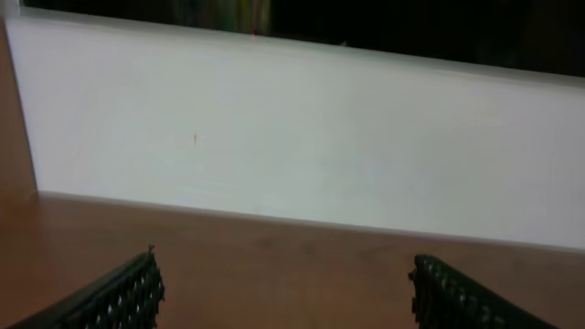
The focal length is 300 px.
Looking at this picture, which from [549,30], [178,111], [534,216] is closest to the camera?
[178,111]

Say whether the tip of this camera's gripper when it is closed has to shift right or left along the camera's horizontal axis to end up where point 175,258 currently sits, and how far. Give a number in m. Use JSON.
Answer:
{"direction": "left", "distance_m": 0.197}

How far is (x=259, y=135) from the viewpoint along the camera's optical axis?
0.599 m

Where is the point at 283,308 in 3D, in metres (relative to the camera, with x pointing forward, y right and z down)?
(0.427, -0.014, 0.207)

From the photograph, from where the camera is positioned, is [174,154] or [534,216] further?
[534,216]

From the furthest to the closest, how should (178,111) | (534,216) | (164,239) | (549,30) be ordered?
(534,216), (549,30), (178,111), (164,239)

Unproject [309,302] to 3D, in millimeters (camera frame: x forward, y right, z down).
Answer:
(441, 23, 206)

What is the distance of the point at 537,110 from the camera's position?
0.610m

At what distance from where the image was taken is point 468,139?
627mm

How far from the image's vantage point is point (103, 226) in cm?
55.5

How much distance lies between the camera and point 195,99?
57.2 centimetres

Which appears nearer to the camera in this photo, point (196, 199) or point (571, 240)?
point (196, 199)

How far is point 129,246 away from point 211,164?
21.1 cm

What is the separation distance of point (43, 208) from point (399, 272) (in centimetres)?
70.1

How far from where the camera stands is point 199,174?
2.054ft

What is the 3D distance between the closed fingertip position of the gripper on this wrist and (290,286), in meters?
0.406

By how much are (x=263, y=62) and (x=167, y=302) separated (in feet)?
1.392

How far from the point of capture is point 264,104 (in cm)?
57.7

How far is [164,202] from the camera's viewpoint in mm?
648

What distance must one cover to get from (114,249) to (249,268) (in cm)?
23.3

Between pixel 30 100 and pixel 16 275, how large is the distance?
0.340 meters

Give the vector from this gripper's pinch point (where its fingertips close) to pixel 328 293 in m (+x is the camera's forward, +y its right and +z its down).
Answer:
(0.369, 0.055, 0.168)

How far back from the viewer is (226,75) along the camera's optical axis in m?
0.557

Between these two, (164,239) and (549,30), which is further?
(549,30)

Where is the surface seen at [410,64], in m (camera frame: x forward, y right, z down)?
(0.572, 0.226, -0.194)

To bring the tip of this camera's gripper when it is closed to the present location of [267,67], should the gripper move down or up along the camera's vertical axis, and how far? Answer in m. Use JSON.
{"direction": "up", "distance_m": 0.216}

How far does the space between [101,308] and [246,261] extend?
0.466 meters
